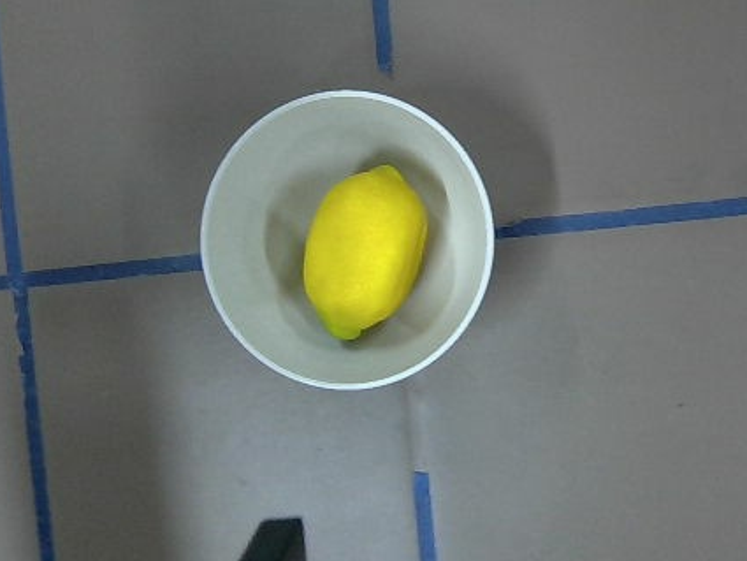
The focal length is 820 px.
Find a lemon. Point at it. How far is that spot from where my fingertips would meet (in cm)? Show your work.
Where the fingertips would meet: at (548, 531), depth ≈ 16.0 cm
Lemon: at (366, 241), depth ≈ 42.1 cm
Forward = object depth − fingertip depth = 42.1 − 16.0 = 26.1 cm
Right of the fingertips ≈ -7.5 cm
Down from the fingertips ≈ -5.5 cm
Total distance = √(forward² + right² + down²) = √(26.1² + (-7.5)² + (-5.5)²) = 27.7 cm
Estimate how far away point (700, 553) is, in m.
0.468
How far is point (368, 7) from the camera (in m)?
0.479
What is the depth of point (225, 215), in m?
0.430
